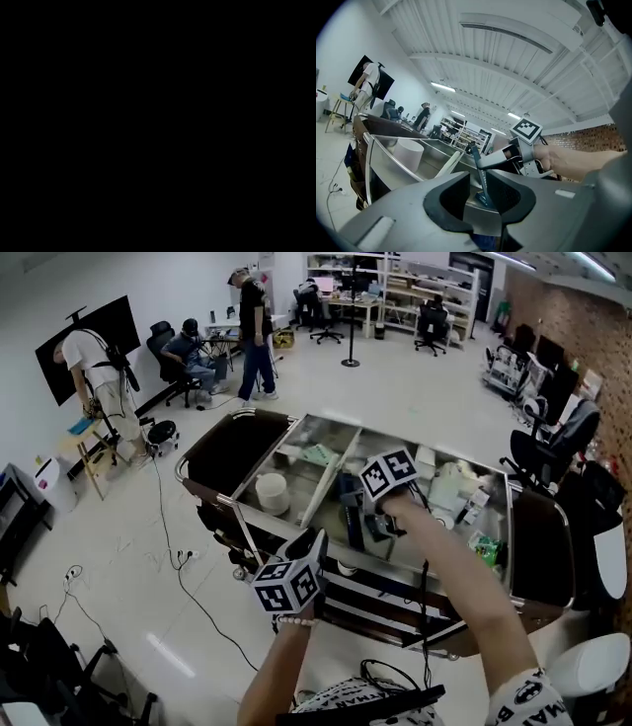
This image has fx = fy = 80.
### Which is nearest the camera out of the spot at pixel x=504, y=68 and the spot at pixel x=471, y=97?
The spot at pixel x=504, y=68

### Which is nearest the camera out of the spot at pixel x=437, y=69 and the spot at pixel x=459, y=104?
The spot at pixel x=437, y=69

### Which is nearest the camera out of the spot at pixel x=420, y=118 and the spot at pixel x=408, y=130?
The spot at pixel x=408, y=130

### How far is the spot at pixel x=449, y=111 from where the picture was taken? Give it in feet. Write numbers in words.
Fourteen feet

